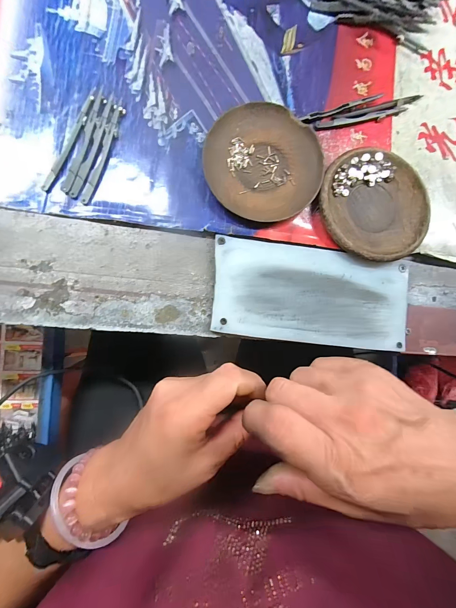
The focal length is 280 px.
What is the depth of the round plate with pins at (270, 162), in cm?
27.4
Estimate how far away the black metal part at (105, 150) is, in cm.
26.3
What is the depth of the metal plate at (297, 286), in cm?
27.5
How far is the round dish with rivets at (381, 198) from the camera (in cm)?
28.0
